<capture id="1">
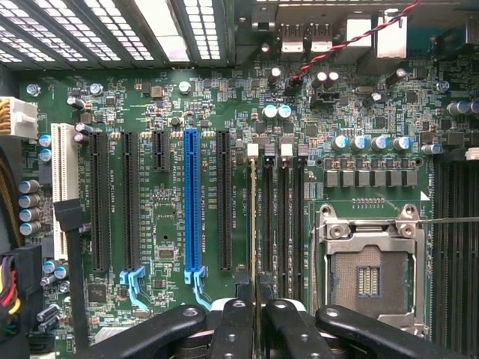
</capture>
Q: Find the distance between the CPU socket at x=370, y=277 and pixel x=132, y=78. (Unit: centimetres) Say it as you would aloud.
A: Twenty-one centimetres
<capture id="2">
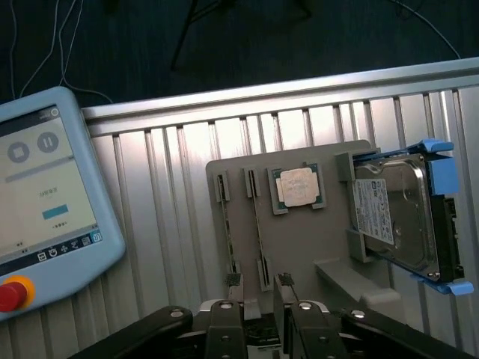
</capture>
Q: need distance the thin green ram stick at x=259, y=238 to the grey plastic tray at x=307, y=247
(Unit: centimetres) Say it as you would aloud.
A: Six centimetres
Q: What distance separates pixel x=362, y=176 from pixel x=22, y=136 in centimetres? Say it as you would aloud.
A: Thirty-eight centimetres
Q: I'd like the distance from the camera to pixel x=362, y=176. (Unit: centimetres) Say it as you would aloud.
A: Thirty-one centimetres
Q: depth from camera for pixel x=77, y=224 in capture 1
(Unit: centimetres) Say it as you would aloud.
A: Eighteen centimetres
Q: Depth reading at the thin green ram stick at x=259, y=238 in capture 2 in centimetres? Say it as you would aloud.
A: Thirty-five centimetres
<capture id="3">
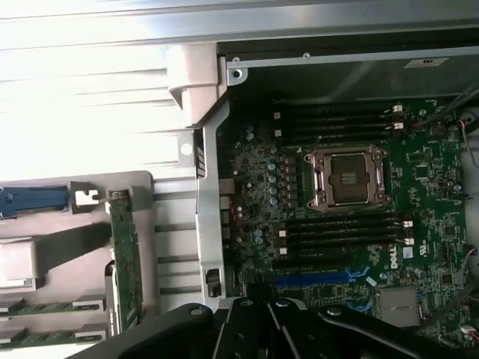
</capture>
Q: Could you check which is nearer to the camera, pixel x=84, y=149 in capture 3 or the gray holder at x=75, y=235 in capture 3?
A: The gray holder at x=75, y=235 in capture 3
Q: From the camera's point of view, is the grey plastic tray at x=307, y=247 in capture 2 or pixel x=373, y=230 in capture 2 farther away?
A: The grey plastic tray at x=307, y=247 in capture 2
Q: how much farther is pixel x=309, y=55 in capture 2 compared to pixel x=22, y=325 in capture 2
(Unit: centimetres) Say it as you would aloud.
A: Eighty-four centimetres
